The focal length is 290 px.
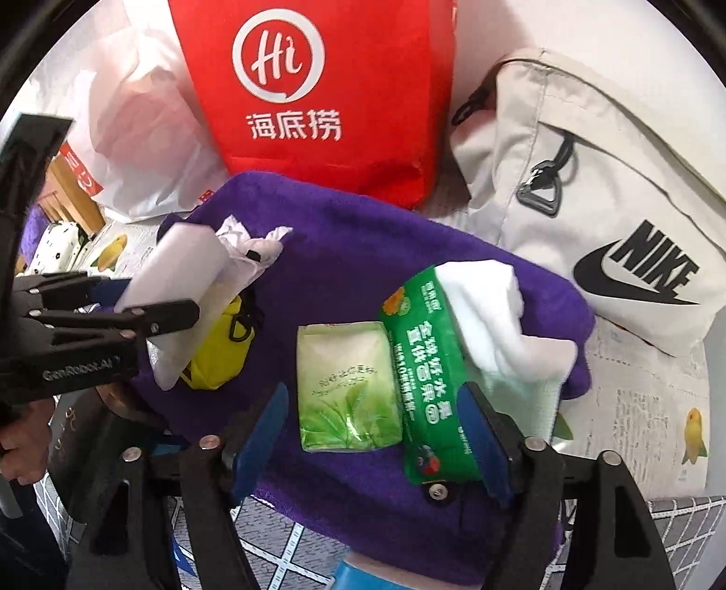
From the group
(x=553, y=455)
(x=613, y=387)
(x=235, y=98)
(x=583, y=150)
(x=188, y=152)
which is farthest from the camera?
(x=188, y=152)

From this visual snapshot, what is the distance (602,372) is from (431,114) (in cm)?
24.0

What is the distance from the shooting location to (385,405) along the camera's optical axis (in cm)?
14.6

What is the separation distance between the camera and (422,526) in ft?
0.399

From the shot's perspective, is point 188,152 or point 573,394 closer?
point 573,394

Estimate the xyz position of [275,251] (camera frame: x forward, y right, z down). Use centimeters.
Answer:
(22.9, -7.2, -3.7)

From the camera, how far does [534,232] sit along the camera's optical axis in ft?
0.580

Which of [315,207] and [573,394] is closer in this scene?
[573,394]

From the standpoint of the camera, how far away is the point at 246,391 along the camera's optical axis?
0.176m

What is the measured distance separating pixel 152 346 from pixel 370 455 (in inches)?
6.00

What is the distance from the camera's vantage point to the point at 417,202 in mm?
241

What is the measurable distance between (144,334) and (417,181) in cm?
22.0

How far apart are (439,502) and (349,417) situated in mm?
74

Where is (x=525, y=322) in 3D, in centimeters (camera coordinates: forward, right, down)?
(18.0, 11.5, 1.8)

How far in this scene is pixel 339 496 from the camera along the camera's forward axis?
13.7cm

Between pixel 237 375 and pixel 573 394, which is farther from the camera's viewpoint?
pixel 237 375

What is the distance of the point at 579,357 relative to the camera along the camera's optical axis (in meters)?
0.146

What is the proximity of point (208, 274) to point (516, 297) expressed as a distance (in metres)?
0.181

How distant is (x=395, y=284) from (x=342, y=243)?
5.9cm

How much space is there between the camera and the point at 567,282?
0.173m

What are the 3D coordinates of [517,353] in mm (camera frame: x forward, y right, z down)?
(117, 71, 26)

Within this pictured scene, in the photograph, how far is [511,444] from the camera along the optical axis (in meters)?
0.066

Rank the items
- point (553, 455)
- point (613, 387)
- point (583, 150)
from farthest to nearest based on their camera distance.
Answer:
point (613, 387) > point (583, 150) > point (553, 455)
